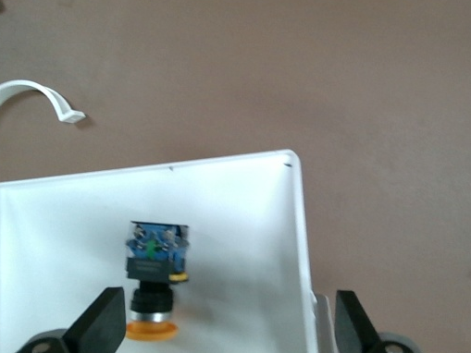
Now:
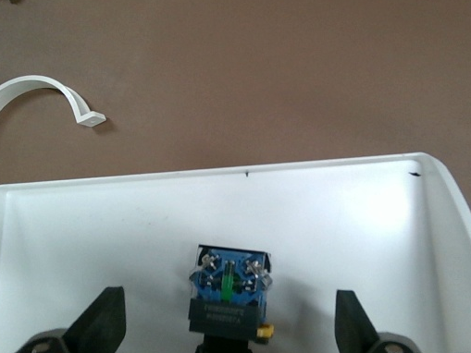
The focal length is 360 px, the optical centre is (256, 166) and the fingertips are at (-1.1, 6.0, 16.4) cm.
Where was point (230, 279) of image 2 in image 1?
[152, 243]
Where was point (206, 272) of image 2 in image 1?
[137, 239]
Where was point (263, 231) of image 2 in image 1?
[183, 209]
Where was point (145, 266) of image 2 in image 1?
[104, 238]
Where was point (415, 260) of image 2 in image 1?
[281, 228]
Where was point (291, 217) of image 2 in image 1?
[203, 198]
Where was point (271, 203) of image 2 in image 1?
[189, 189]
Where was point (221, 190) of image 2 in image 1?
[154, 181]
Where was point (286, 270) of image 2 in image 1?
[200, 235]
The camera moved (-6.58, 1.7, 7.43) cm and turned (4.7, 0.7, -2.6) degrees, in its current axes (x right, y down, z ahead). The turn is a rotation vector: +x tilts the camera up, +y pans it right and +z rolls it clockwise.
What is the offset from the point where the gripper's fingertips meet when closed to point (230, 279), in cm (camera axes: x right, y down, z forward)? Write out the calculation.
In image 1: (152, 243)
Lens distortion: small
Corrected for the turn = (152, 243) rotated by (-4.7, -0.7, 2.6) degrees = (141, 270)
Shift in x = 141 - 230 = -89 px
Pixels from centre = 141 - 256 = -115 px
Depth = (focal length * move right - pixels from centre * move ahead) / shift = (360 * (-6.58) - (-115) * 7.43) / (-89) = (-2368.8 - (-854.45)) / (-89) = -1514.35 / (-89) = 17.0 cm
Right of the camera = (x - centre x) * depth / focal length = (230 - 256) * 17.0 / 360 = -1.2 cm
Down from the camera = (y - centre y) * depth / focal length = (279 - 166) * 17.0 / 360 = 5.3 cm
From the fingertips = (right, down, depth) - fingertips = (-1.2, 5.3, 17.0) - (-1.1, 6.0, 16.4) = (-0.1, -0.7, 0.6) cm
If I closed now, would that point be between the fingertips? maybe
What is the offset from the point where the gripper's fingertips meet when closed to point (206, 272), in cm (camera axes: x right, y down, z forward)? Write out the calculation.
In image 1: (137, 239)
Lens distortion: small
Corrected for the turn = (137, 239) rotated by (-4.7, -0.7, 2.6) degrees = (126, 265)
Shift in x = 126 - 206 = -80 px
Pixels from centre = 126 - 256 = -130 px
Depth = (focal length * move right - pixels from centre * move ahead) / shift = (360 * (-6.58) - (-130) * 7.43) / (-80) = (-2368.8 - (-965.9)) / (-80) = -1402.9 / (-80) = 17.5 cm
Right of the camera = (x - centre x) * depth / focal length = (206 - 256) * 17.5 / 360 = -2.4 cm
Down from the camera = (y - centre y) * depth / focal length = (272 - 166) * 17.5 / 360 = 5.2 cm
From the fingertips = (right, down, depth) - fingertips = (-2.4, 5.2, 17.5) - (-1.1, 6.0, 16.4) = (-1.3, -0.8, 1.1) cm
If I closed now, would that point be between the fingertips? maybe
